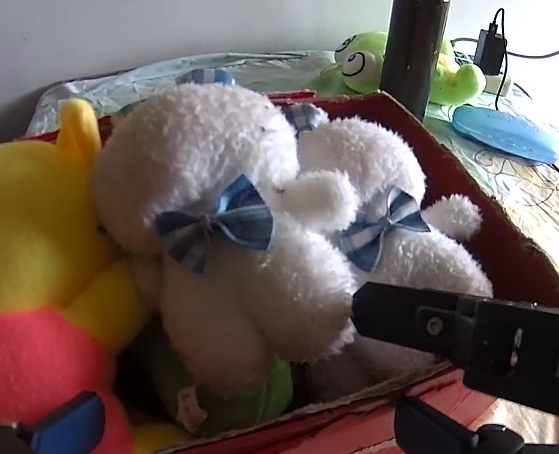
**Question:** Distance from camera: which is greater, the spot at pixel (40,38) or the red cardboard box at (271,432)?
1. the spot at pixel (40,38)
2. the red cardboard box at (271,432)
**Answer:** 1.

**Question:** What is the depth value of the black bar at (373,309)?
1. 7.6 inches
2. 16.3 inches
3. 5.2 inches
4. 11.1 inches
**Answer:** 3.

**Question:** Estimate depth: the spot at pixel (331,75).
1. 65.4 inches
2. 33.2 inches
3. 23.6 inches
4. 46.6 inches
**Answer:** 3.

